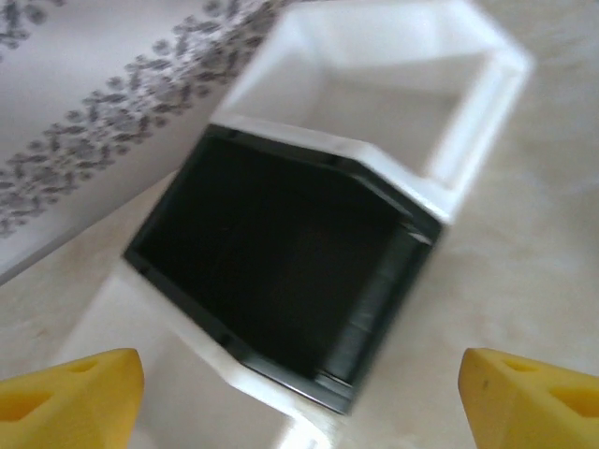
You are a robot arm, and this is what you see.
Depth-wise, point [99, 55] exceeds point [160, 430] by 5.1 centimetres.
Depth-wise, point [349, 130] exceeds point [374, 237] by 6.1 centimetres.
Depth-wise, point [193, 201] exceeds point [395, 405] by 6.6 centimetres.
